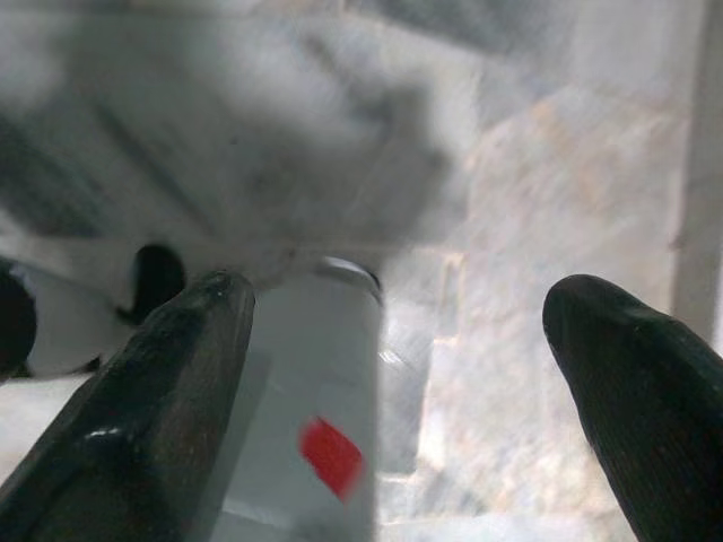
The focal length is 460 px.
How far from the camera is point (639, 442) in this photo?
7.0cm

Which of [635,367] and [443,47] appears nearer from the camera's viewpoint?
[635,367]

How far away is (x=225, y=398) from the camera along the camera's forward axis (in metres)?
0.084

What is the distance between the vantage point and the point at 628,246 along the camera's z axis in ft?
2.082

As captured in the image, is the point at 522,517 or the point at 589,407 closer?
the point at 589,407

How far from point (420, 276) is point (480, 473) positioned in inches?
11.72

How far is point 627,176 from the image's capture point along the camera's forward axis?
2.070 ft

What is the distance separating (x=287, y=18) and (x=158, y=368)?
648mm

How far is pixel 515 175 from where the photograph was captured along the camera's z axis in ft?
2.045

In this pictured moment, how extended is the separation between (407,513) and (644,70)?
0.697m

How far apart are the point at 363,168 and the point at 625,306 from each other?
555 mm

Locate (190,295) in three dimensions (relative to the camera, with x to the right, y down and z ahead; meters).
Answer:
(-0.030, 0.005, 0.081)

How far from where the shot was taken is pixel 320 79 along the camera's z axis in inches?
24.12

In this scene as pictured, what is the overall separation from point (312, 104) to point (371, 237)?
0.194m

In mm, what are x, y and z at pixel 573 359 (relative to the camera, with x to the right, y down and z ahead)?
(42, 19, 91)

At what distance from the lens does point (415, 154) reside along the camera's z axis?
0.618 m

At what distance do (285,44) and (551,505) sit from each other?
741mm

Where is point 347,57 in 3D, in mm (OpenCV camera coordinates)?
(-17, -277, 612)

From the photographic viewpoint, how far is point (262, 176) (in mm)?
615

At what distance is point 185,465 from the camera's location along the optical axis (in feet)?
0.218

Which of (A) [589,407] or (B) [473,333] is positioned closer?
(A) [589,407]
